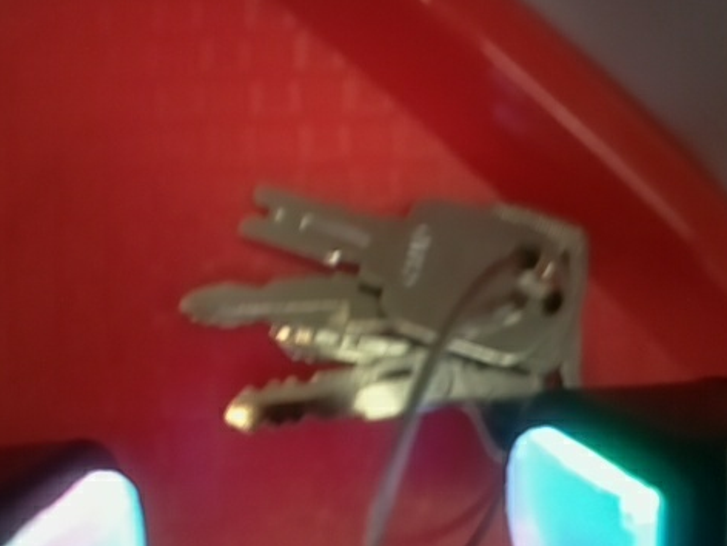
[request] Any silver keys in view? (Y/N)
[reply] Y
